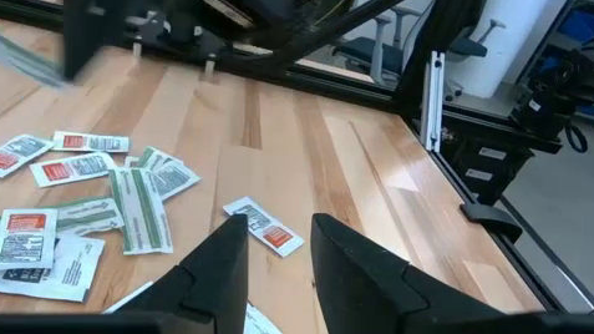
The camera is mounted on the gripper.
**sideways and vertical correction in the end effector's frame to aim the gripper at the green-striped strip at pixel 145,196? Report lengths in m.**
The gripper should go 0.089 metres left and 0.075 metres down.

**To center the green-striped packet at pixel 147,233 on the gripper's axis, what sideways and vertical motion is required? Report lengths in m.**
Shift 0.079 metres left and 0.086 metres down.

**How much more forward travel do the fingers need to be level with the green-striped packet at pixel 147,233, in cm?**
Around 15.1 centimetres to go.

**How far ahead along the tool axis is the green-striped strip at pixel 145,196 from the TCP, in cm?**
About 19.1 centimetres along the axis.

